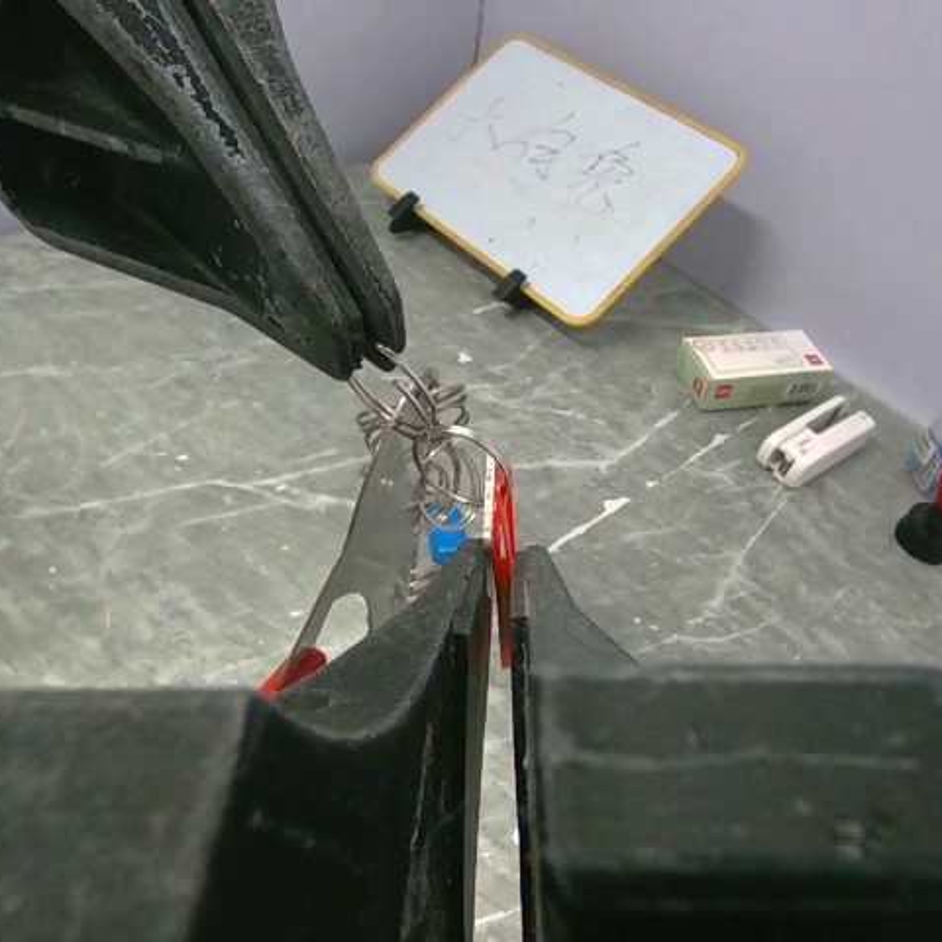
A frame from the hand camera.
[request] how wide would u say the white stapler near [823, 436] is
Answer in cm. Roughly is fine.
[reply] 4 centimeters, roughly.
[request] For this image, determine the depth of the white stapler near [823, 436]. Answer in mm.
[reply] That's 566 millimeters.
